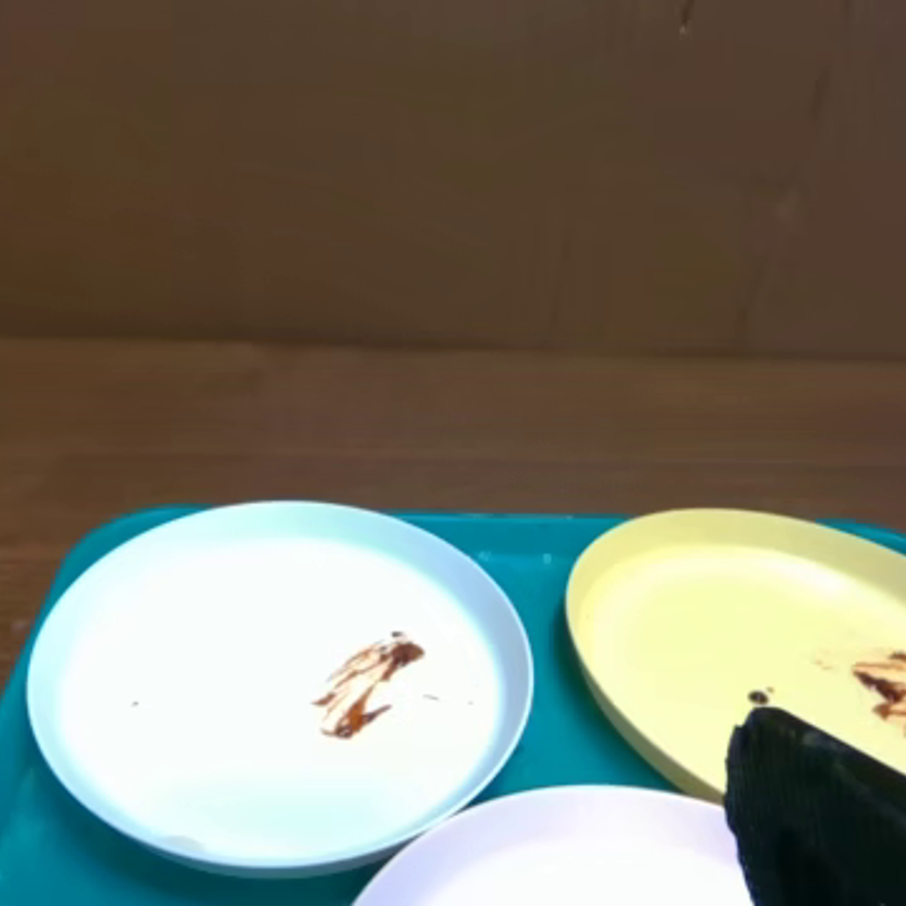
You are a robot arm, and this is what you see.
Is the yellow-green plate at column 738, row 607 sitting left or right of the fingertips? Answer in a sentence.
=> To center on the yellow-green plate at column 738, row 607, the arm must translate right.
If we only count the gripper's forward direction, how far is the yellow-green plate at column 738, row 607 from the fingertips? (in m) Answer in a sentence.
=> For the fingertips to be even with the yellow-green plate at column 738, row 607, the arm must advance 0.226 m.
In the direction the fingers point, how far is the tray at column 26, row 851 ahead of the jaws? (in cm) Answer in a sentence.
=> The gripper's remaining advance to be level with the tray at column 26, row 851 is 10.4 cm.
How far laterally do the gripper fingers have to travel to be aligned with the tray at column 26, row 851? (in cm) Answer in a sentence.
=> Lining my fingers up with the tray at column 26, row 851 takes a sideways move of 9.7 cm left.
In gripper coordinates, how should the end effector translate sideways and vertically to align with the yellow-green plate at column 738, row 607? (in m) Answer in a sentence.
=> To line the gripper up with the yellow-green plate at column 738, row 607 in its own frame, it should move 0.181 m right and 0.149 m down.
